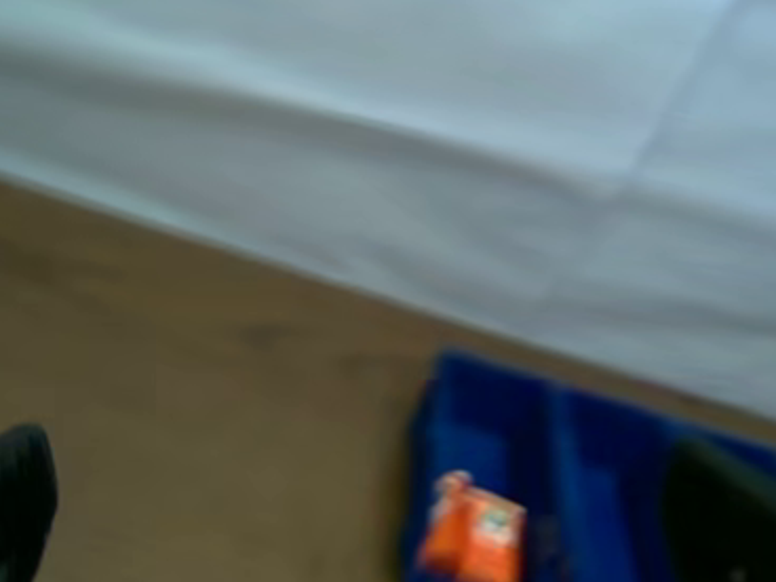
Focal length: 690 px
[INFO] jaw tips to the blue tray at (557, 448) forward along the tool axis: 304 millimetres
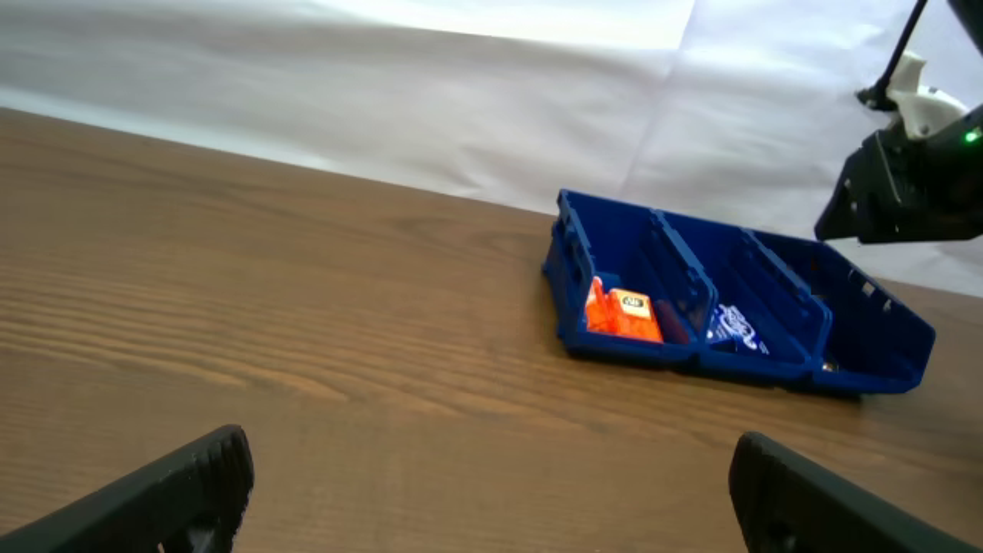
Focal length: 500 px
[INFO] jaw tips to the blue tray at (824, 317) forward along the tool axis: 278 millimetres
